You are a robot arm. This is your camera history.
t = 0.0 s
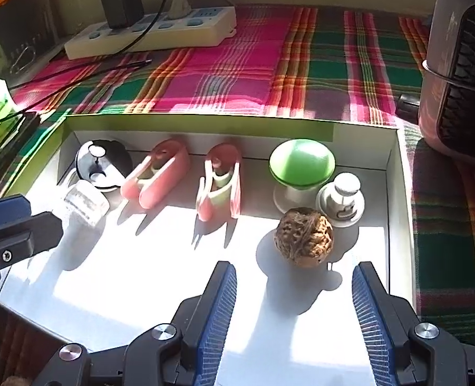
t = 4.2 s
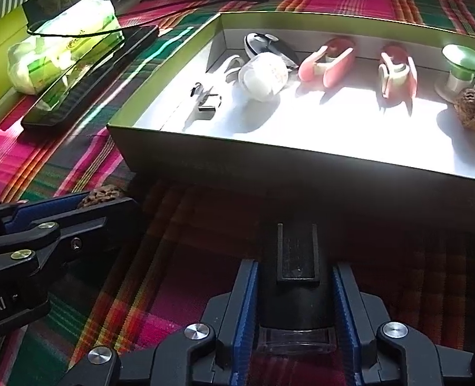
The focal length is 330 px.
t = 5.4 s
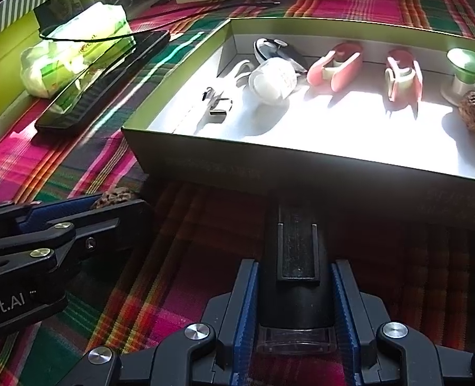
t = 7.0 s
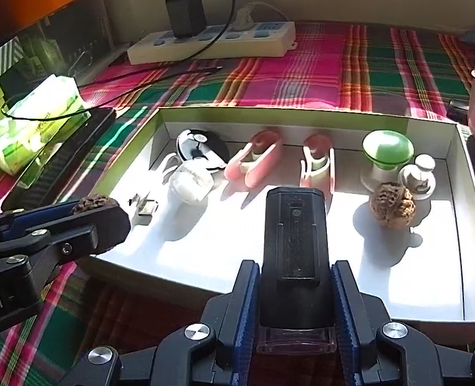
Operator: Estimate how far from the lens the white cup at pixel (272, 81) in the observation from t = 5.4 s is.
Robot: roughly 195 mm
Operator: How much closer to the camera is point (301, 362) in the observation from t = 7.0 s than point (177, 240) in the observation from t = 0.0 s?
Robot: 37 mm
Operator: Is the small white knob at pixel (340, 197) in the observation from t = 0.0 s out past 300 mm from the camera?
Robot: no
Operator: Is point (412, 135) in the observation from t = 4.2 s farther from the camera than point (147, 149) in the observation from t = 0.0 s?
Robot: no
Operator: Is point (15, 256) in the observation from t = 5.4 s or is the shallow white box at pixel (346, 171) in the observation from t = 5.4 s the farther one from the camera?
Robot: the shallow white box at pixel (346, 171) in the observation from t = 5.4 s
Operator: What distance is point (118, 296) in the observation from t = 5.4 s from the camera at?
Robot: roughly 147 mm
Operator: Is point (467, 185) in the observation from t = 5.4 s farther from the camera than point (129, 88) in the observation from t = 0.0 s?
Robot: no
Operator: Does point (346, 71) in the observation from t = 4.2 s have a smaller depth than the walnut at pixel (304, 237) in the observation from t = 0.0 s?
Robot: no
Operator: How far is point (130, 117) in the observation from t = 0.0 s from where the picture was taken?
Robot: roughly 213 mm
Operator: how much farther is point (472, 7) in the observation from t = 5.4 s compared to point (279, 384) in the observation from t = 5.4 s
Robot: roughly 192 mm
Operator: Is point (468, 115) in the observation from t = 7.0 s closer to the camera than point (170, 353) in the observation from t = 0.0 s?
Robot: no
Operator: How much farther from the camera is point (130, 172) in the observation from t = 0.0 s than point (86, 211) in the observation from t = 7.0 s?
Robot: 78 mm
